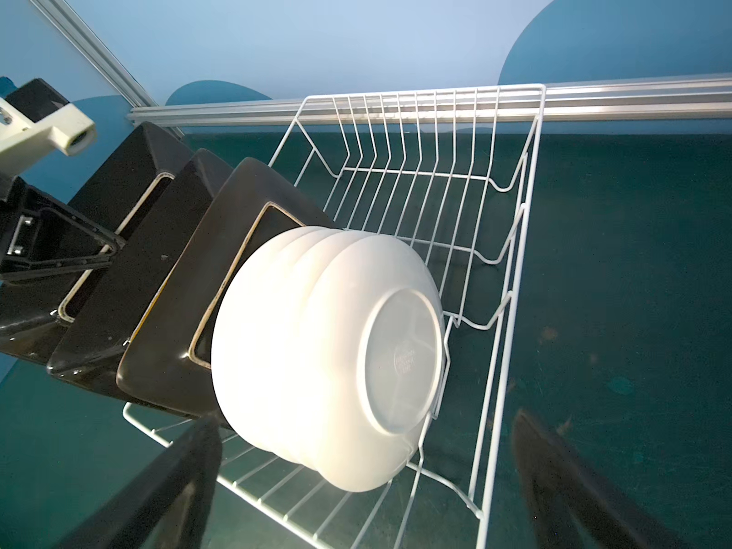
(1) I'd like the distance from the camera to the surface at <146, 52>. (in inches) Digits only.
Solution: 23.0
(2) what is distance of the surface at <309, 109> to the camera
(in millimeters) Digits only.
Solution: 500
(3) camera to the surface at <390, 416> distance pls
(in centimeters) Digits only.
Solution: 25.0
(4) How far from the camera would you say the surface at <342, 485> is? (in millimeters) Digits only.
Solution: 241
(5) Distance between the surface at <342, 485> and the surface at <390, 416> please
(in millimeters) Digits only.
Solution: 58
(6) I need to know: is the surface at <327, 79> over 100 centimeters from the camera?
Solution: No.
